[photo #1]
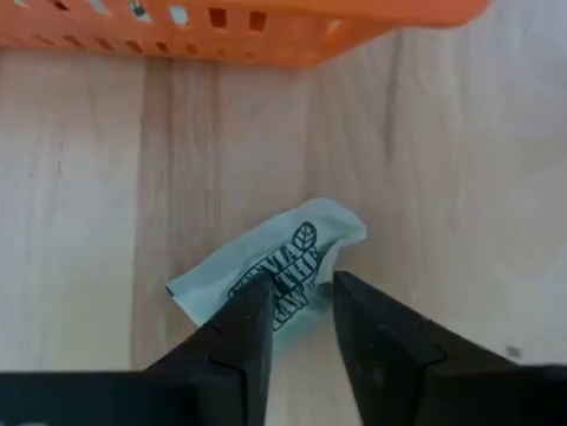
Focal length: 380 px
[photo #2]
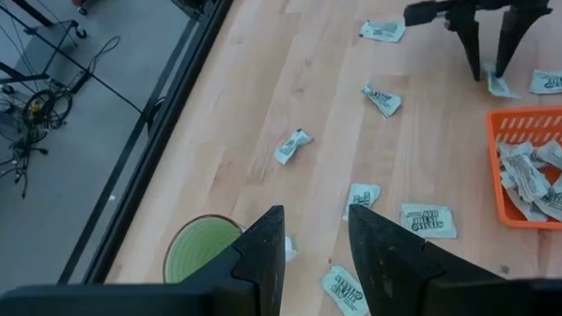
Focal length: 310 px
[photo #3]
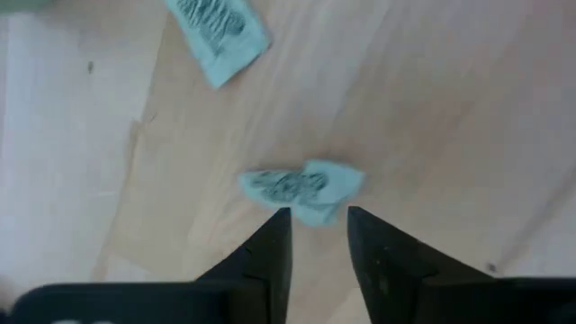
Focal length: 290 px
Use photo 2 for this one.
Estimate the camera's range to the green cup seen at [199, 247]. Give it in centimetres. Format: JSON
{"result_cm": 27.9}
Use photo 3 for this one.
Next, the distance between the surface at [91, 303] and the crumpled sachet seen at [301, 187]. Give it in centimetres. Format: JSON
{"result_cm": 11.2}
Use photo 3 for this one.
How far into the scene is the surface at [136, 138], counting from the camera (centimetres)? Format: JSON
{"result_cm": 16.5}
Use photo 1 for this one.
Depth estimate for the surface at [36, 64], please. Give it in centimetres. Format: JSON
{"result_cm": 9.9}
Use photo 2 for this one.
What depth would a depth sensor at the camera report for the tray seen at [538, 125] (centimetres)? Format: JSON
{"result_cm": 28.8}
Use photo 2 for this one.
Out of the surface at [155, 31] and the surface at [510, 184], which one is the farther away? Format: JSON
{"result": "surface at [155, 31]"}
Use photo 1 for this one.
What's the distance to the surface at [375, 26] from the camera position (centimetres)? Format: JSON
{"result_cm": 6.3}
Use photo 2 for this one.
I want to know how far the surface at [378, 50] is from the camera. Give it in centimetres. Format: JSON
{"result_cm": 43.7}
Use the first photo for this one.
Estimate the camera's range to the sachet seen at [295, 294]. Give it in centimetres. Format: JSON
{"result_cm": 11.0}
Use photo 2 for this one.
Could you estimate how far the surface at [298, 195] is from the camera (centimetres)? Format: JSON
{"result_cm": 38.3}
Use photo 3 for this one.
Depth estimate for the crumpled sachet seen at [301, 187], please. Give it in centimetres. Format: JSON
{"result_cm": 14.3}
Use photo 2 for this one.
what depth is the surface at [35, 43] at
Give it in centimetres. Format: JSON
{"result_cm": 261.9}
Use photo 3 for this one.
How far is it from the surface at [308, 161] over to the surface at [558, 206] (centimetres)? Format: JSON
{"result_cm": 11.0}
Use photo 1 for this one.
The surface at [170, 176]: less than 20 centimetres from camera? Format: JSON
{"result": true}
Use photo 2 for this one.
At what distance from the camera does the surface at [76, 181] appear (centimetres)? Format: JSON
{"result_cm": 188.7}
